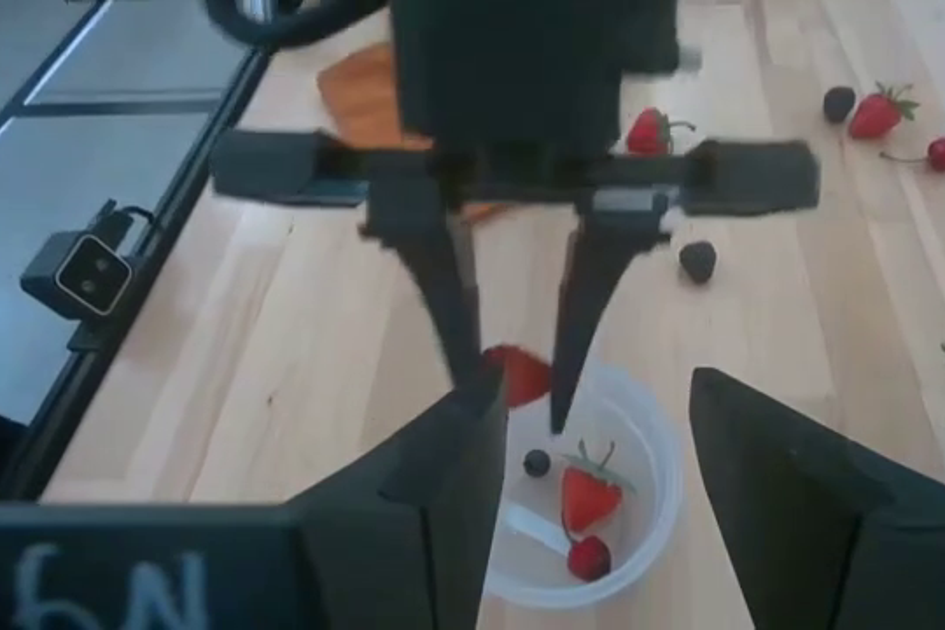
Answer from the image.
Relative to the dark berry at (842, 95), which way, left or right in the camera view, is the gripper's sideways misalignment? Left.
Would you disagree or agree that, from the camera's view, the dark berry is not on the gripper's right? Disagree.
